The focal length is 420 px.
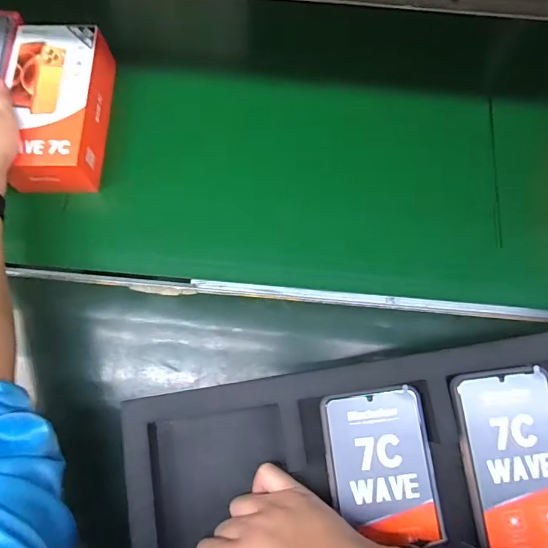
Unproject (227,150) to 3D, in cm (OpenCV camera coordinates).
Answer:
(-8.3, -21.9, 75.2)

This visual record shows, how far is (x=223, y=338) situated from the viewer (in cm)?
43.0

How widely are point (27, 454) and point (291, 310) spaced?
0.256m

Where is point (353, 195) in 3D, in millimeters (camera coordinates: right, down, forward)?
(129, -128, 685)

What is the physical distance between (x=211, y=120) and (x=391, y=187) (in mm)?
339

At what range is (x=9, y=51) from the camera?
48.1 centimetres

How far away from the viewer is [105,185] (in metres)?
0.701

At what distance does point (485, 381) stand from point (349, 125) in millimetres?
482

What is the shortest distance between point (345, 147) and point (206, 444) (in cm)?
52.0

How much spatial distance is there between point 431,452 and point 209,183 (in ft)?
1.926

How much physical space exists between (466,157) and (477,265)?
5.48 inches

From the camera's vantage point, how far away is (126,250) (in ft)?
2.377

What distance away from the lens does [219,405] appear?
33.0 cm

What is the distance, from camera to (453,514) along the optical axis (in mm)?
309

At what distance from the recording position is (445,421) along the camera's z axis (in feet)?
1.051

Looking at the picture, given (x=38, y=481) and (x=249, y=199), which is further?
(x=249, y=199)

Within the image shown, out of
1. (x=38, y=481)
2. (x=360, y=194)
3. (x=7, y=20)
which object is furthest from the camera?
(x=360, y=194)

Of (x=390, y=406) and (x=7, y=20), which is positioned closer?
(x=390, y=406)

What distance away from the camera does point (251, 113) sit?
738mm

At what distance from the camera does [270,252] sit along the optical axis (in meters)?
0.763

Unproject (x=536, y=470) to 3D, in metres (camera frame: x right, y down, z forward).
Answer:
(0.199, 0.149, 0.309)

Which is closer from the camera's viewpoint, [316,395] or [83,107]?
[316,395]

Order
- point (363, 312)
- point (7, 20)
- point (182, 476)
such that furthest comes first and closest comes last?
point (7, 20), point (363, 312), point (182, 476)
